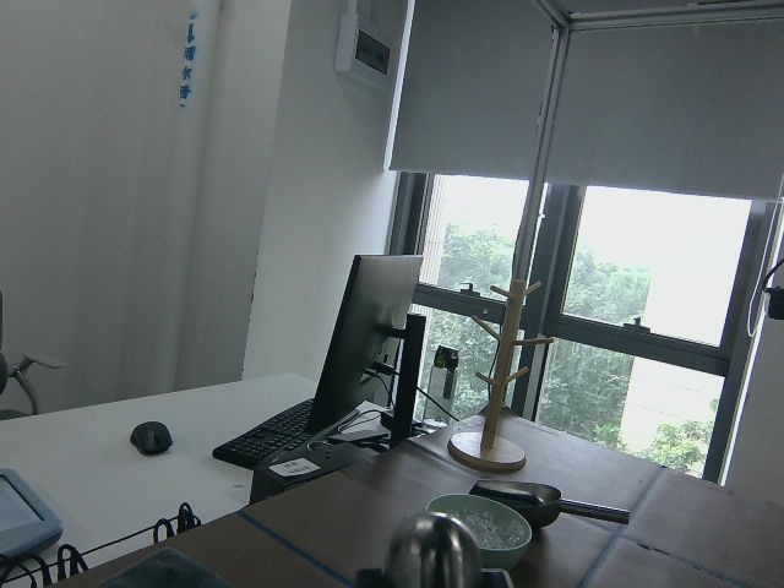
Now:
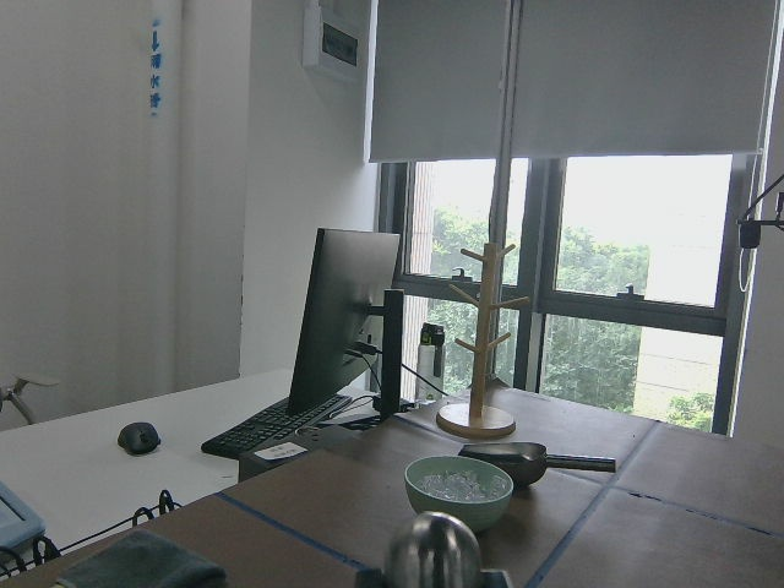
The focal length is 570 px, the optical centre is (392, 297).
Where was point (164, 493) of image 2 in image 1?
[184, 505]
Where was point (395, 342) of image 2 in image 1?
[414, 368]
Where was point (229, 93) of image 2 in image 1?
[260, 92]
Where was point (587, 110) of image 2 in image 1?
[612, 141]
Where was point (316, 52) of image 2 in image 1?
[349, 58]
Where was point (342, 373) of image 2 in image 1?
[358, 391]
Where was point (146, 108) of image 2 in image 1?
[175, 99]
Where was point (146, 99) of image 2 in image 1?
[176, 91]
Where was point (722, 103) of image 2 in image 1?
[747, 148]
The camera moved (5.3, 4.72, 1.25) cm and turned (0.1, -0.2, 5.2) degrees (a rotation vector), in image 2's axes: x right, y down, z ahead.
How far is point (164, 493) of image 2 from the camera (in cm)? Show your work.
Same point in image 1: (184, 505)
Lens distortion: small
With the camera's turn undone = (184, 505) rotated by (-0.1, 0.2, -5.2) degrees = (206, 524)
Disparity in x = 206 - 164 = 42 px
Pixels from centre = 206 - 392 = -186 px
Depth = (focal length * move right - pixels from centre * move ahead) / disparity = (570 * 5.3 - (-186) * 1.25) / 42 = (3021 - (-232.5)) / 42 = 3253.5 / 42 = 77.5 cm
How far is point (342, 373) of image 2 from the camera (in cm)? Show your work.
Same point in image 1: (358, 391)
Lens distortion: small
With the camera's turn undone = (358, 391) rotated by (-0.1, 0.2, -5.2) degrees = (369, 395)
Disparity in x = 369 - 342 = 27 px
Pixels from centre = 369 - 392 = -23 px
Depth = (focal length * move right - pixels from centre * move ahead) / disparity = (570 * 5.3 - (-23) * 1.25) / 27 = (3021 - (-28.75)) / 27 = 3049.75 / 27 = 113.0 cm
